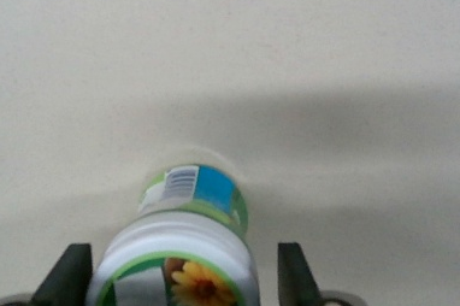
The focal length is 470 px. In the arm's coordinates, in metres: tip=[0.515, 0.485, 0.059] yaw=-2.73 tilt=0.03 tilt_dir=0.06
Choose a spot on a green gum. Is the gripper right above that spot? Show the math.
Green gum: at (181, 295)
Where the gripper would land: (186, 257)
Offset right in the image ≈ 0.000 m
Offset up in the image ≈ -0.003 m
Image right, in the arm's axes = (cos(yaw), sin(yaw)) = (cos(-2.73), sin(-2.73)) = (-0.916, -0.400)
Image up, in the arm's axes = (-sin(yaw), cos(yaw)) = (0.400, -0.916)
Move = offset right × image right + offset up × image up = 0.000 × (-0.916, -0.400) + (-0.003) × (0.400, -0.916) = (-0.001, 0.003) m
Goal = tip + move = (0.515, 0.485) + (-0.001, 0.003) = (0.514, 0.488) m
Distance to move = √((-0.001)² + 0.003²) = 0.003 m
Lined up (within 0.02 m)? 0.003 < 0.02, so yes
